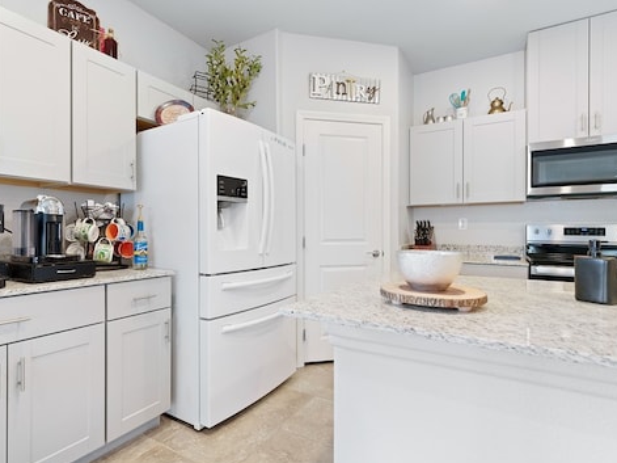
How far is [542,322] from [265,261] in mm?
1690

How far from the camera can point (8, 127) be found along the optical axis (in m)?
1.53

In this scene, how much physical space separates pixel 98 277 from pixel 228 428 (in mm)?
1133

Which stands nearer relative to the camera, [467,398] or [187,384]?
[467,398]

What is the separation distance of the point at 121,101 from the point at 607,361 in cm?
238

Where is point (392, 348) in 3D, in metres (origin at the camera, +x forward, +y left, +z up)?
(1.06, -0.24, -0.34)

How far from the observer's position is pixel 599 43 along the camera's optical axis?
293 centimetres

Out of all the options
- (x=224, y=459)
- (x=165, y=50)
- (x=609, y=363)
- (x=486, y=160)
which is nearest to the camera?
(x=609, y=363)

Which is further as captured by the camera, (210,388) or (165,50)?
(165,50)

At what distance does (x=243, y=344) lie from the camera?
2.15 meters

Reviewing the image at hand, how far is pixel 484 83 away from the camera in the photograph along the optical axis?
3612 millimetres

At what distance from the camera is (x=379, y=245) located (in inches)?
127

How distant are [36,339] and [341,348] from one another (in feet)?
4.14

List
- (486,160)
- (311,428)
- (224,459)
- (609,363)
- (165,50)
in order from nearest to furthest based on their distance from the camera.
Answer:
1. (609,363)
2. (224,459)
3. (311,428)
4. (165,50)
5. (486,160)

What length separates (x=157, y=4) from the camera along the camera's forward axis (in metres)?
2.51

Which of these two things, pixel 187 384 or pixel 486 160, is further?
pixel 486 160

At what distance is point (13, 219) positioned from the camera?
1603mm

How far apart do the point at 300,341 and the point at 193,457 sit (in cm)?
138

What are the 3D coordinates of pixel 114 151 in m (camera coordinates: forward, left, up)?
(2.01, 1.16, 0.48)

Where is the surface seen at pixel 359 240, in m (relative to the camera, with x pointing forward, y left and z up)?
(3.17, -0.44, -0.08)

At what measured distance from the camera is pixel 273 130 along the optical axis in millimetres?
2931

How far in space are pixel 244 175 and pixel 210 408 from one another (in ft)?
4.53

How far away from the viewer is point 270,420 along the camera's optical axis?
2.11 meters
